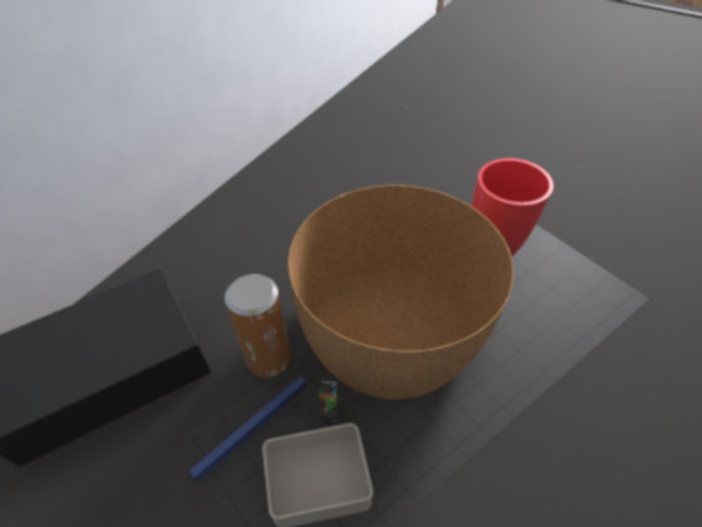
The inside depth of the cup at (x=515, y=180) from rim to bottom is 122 mm.
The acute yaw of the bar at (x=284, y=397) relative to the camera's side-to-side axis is 46°.
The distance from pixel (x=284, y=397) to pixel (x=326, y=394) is 71 mm.
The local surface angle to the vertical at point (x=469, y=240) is 3°.
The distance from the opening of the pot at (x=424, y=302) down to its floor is 131 mm.
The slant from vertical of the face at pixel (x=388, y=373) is 3°.
